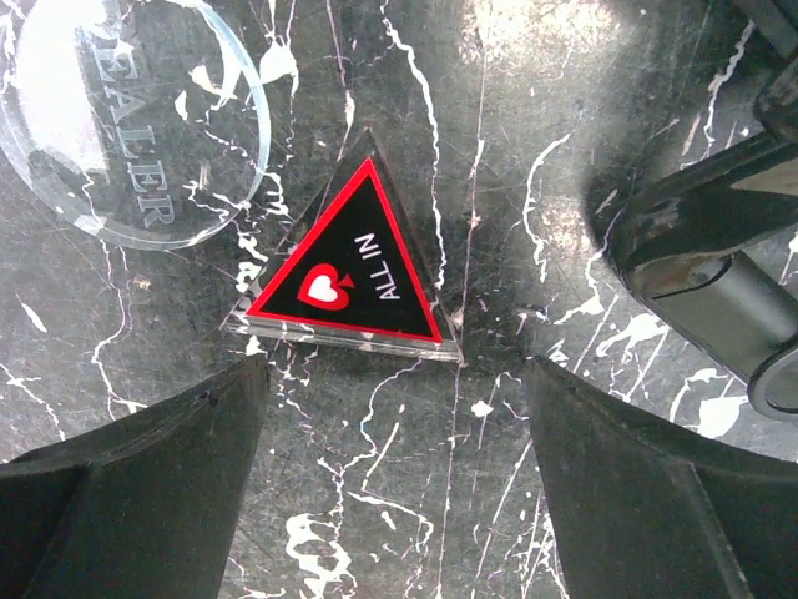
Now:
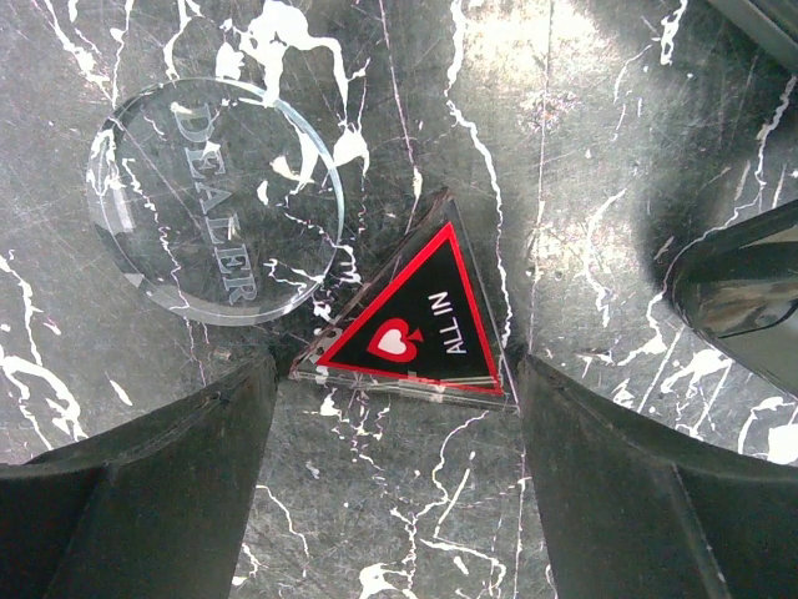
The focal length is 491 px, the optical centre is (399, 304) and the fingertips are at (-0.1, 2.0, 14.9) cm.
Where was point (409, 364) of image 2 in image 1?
[341, 312]
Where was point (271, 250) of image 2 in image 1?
[190, 171]
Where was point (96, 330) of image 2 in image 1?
[5, 247]
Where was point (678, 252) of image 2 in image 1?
[621, 208]
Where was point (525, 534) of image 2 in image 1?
[454, 493]
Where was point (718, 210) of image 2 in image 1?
[664, 165]
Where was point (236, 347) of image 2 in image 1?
[156, 276]
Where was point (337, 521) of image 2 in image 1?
[263, 467]
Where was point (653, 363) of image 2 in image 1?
[590, 325]
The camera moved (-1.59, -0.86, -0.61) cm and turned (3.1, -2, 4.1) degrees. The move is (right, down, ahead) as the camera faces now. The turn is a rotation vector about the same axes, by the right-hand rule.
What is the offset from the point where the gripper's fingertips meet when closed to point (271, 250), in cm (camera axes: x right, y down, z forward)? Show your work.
Same point in image 1: (190, 171)
Lens distortion: small
Corrected for the turn = (190, 171) rotated by (-3.1, 2, -4.1) degrees = (205, 215)
Disparity in x = 205 - 271 = -66 px
Pixels from centre = 205 - 399 = -194 px
Depth = (focal length × move right - pixels from centre × move ahead) / disparity = (491 × (-1.59) - (-194) × (-0.61)) / (-66) = (-780.69 - 118.34) / (-66) = -899.03 / (-66) = 13.6 cm
Right of the camera = (x - centre x) × depth / focal length = (271 - 399) × 13.6 / 491 = -3.5 cm
Down from the camera = (y - centre y) × depth / focal length = (250 - 304) × 13.6 / 491 = -1.5 cm
Offset = (right, down, depth) - fingertips = (-3.5, -1.5, 13.6) - (-0.1, 2.0, 14.9) = (-3.4, -3.5, -1.3) cm
Between the fingers? no
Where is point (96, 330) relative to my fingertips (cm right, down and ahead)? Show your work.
Same point in image 1: (5, 247)
Lens distortion: small
Corrected for the turn = (5, 247) rotated by (-3.1, 2, -4.1) degrees = (32, 302)
Disparity in x = 32 - 96 = -64 px
Pixels from centre = 32 - 399 = -367 px
Depth = (focal length × move right - pixels from centre × move ahead) / disparity = (491 × (-1.59) - (-367) × (-0.61)) / (-64) = (-780.69 - 223.87) / (-64) = -1004.56 / (-64) = 15.7 cm
Right of the camera ≈ -9.9 cm
Down from the camera ≈ 0.8 cm
Offset = (right, down, depth) - fingertips = (-9.9, 0.8, 15.7) - (-0.1, 2.0, 14.9) = (-9.8, -1.2, 0.8) cm
Between the fingers? no
